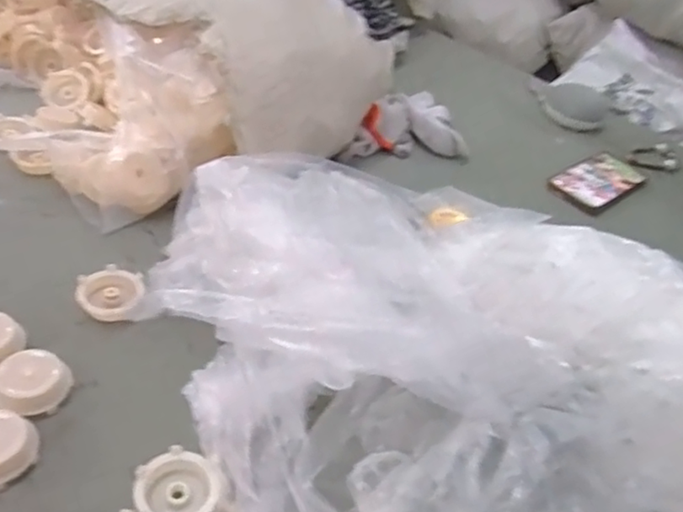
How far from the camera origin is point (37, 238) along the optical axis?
1.965 feet

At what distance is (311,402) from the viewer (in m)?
0.501

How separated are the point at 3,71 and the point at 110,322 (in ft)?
1.468

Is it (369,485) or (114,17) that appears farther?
(114,17)

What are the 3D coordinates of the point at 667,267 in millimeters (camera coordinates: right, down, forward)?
(279, 10, 536)

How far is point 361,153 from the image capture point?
81.2cm

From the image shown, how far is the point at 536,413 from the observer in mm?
439

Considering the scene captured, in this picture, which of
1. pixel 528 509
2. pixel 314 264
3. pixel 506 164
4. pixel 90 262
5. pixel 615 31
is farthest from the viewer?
pixel 615 31

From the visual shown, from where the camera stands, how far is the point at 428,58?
1.093 metres

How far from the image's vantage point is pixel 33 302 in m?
0.537

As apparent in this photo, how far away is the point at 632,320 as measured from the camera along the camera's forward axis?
509 millimetres

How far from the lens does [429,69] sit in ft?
3.527

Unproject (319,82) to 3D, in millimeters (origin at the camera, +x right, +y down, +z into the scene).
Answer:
(-24, -194, 702)

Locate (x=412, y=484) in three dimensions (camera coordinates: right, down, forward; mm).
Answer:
(43, 139, 381)

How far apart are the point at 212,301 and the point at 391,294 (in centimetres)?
11.9

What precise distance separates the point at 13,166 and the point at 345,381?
47.0 cm

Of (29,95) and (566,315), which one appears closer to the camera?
(566,315)

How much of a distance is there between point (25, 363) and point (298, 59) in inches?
16.20

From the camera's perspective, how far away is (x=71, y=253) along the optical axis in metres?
0.590

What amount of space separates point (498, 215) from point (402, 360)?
9.05 inches

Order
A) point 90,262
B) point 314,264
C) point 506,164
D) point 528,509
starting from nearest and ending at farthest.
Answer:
point 528,509
point 314,264
point 90,262
point 506,164

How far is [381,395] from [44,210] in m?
0.399

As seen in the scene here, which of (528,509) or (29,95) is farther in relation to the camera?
(29,95)
